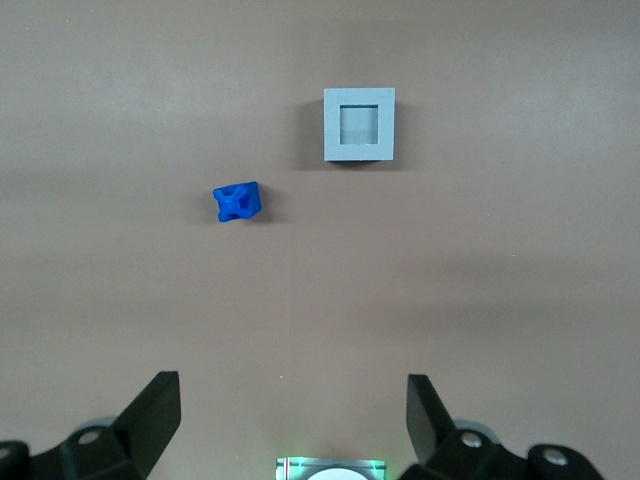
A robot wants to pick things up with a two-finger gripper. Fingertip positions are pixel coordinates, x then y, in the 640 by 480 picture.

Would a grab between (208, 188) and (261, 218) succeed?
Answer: Yes

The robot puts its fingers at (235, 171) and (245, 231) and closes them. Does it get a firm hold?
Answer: Yes

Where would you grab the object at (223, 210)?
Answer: [[231, 179], [237, 224]]

